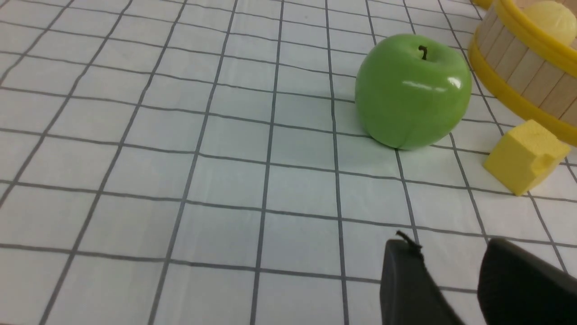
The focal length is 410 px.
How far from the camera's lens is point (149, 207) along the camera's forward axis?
24.1cm

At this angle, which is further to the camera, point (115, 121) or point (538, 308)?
point (115, 121)

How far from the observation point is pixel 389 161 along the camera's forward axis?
301mm

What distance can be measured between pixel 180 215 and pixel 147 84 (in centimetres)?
12.5

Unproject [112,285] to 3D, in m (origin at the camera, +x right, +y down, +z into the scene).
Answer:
(-0.091, 0.060, 0.207)

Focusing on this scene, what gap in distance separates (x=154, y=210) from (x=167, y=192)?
0.01 metres

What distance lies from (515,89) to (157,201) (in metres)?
0.32

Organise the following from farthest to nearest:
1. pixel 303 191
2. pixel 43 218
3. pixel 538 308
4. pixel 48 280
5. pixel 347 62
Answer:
pixel 347 62 → pixel 303 191 → pixel 43 218 → pixel 48 280 → pixel 538 308

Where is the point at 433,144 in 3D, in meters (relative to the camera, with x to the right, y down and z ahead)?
(0.113, -0.019, 0.324)

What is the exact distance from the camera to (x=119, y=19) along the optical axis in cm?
36.5

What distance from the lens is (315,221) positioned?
0.832ft

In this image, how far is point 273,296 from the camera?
8.55 inches

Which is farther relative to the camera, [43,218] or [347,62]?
[347,62]

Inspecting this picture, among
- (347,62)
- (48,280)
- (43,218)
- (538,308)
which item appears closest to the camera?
(538,308)

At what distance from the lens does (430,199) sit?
0.28 m

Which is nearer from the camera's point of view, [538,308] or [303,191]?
[538,308]

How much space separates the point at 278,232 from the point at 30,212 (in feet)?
0.45

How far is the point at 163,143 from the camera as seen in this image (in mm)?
275

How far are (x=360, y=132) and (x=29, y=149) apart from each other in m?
0.23

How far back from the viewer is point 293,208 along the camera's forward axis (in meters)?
0.26

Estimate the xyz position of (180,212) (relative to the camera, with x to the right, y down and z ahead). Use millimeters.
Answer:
(-65, 27, 242)

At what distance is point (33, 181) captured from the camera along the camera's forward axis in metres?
0.24
